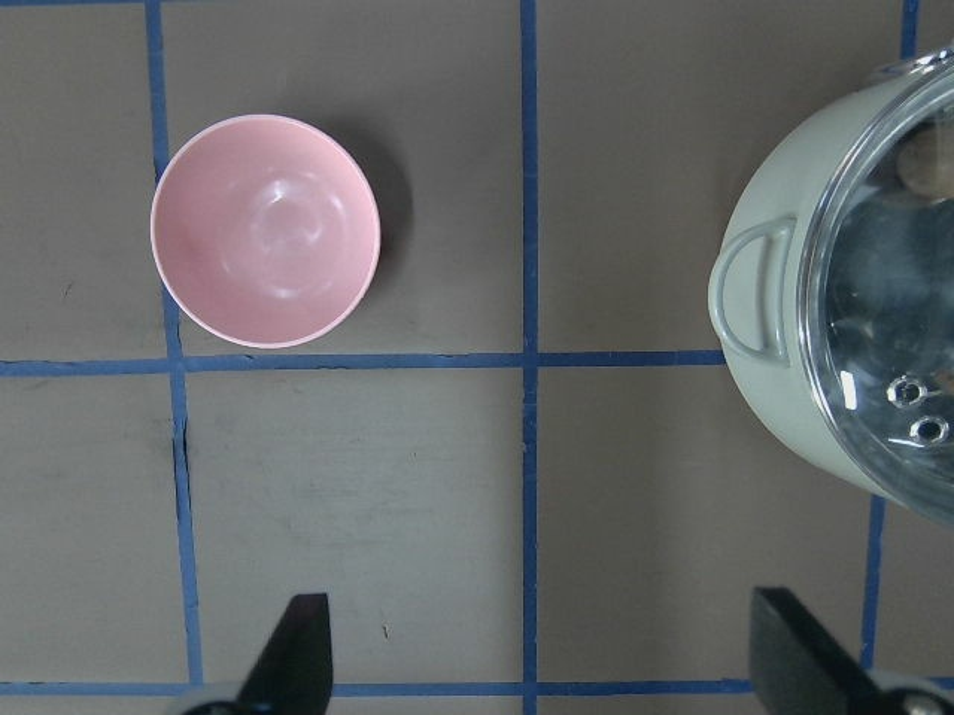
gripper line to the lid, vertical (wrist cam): Up 8 centimetres
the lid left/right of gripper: Right
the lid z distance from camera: 42 centimetres
